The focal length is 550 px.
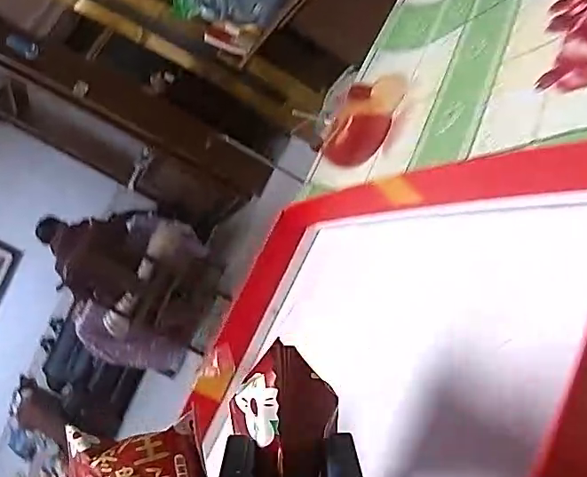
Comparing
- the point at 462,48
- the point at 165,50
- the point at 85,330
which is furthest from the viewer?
the point at 85,330

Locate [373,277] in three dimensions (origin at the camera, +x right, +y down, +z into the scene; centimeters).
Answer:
(3.9, 1.9, 26.4)

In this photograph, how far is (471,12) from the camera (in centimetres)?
34.3

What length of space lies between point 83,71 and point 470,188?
396.9cm

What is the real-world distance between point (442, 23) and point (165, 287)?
3055 millimetres

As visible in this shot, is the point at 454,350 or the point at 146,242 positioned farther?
the point at 146,242

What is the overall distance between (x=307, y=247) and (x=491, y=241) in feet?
0.56

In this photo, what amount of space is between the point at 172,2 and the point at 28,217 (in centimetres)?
352.8

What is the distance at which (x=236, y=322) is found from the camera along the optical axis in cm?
34.2

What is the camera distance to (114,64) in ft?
12.66

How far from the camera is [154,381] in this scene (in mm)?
3960

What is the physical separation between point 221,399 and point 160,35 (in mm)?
2217

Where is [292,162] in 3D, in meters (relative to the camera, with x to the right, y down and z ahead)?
(-0.005, -0.477, 3.432)

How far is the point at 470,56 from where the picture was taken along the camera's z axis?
31.1 cm

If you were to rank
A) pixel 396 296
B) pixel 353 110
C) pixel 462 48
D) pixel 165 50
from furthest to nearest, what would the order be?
1. pixel 165 50
2. pixel 353 110
3. pixel 462 48
4. pixel 396 296

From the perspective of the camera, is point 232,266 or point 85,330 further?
point 232,266

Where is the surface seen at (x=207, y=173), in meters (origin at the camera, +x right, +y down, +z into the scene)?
(-0.623, -0.478, 3.941)

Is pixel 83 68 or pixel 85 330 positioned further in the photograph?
pixel 83 68

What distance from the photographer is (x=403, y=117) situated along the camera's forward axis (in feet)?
1.16

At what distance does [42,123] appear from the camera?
4.67 meters

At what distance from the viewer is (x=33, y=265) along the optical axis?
469.1cm

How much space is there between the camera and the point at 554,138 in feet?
0.67

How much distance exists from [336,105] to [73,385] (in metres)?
3.40
